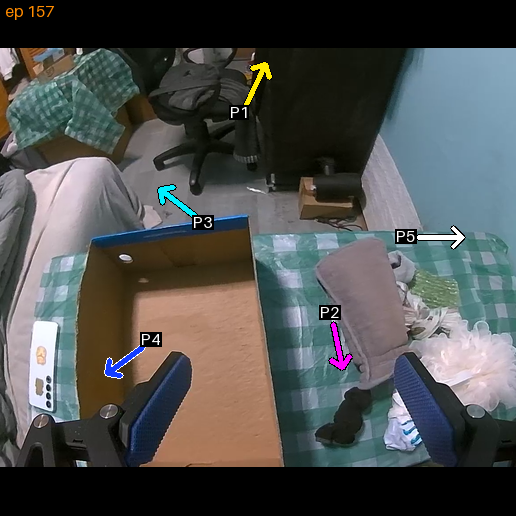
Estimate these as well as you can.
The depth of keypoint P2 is 34.8 cm.
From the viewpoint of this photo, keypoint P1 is 83.8 cm away.
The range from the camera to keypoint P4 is 30.8 cm.
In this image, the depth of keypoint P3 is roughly 146.5 cm.
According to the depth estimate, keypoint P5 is 44.3 cm from the camera.
